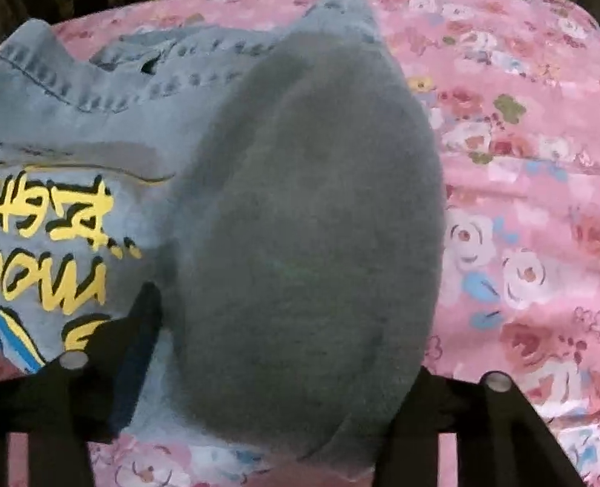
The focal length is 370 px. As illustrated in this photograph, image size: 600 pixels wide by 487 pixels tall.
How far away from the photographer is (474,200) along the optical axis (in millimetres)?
193

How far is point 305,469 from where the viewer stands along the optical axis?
0.449 ft

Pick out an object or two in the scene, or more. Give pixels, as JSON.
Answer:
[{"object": "bed", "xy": [563, 218]}, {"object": "jacket", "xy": [291, 230]}]

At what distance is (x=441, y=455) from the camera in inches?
5.17

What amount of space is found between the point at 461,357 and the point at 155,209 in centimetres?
14.6

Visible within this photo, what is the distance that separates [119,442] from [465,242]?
0.195 metres

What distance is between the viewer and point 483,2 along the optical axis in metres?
0.327

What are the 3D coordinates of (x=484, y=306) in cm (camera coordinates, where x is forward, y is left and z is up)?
(16.2, -8.9, -3.2)

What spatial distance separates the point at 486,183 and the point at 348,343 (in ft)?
0.505

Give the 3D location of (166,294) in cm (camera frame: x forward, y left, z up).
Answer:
(12.2, 4.5, -1.8)

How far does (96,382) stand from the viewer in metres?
0.069

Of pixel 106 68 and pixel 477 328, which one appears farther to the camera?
pixel 106 68

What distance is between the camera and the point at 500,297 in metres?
0.163

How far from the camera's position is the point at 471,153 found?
21.2 cm

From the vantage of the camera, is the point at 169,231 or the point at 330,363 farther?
the point at 169,231

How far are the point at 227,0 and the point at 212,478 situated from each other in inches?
18.96

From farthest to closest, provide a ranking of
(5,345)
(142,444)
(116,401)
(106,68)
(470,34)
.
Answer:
(470,34), (106,68), (142,444), (5,345), (116,401)

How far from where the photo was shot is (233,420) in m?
0.093
